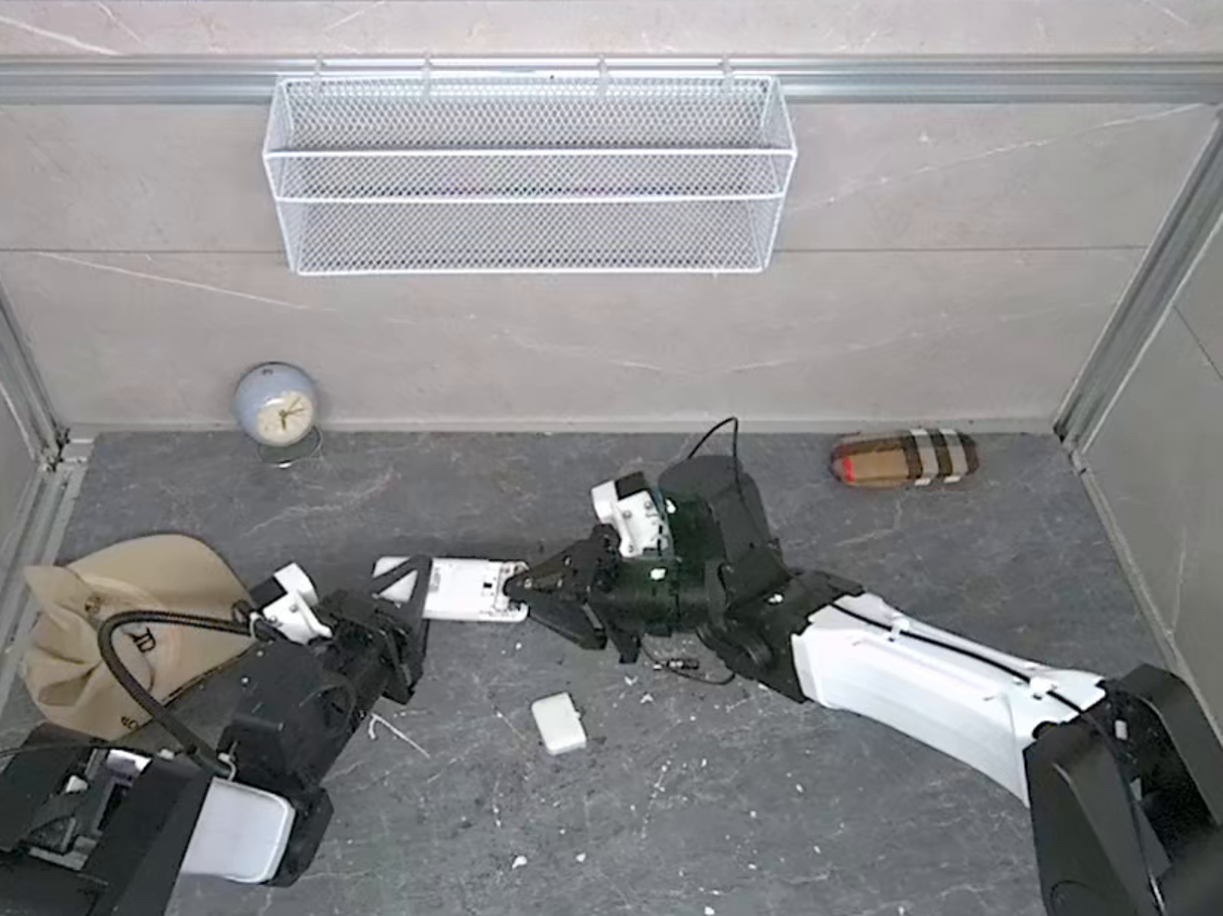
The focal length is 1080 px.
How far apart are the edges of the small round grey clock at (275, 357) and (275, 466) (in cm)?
12.4
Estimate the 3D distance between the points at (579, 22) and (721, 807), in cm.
68.2
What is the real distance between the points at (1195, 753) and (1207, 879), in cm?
5.7
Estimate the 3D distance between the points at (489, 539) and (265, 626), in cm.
34.0
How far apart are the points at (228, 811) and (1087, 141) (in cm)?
94.7
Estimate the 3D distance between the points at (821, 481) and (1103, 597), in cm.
30.2
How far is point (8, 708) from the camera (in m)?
1.01
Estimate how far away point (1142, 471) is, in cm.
117.8
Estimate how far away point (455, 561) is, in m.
0.88
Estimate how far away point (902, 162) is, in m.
1.01
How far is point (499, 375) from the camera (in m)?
1.20
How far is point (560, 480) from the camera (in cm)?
118.7
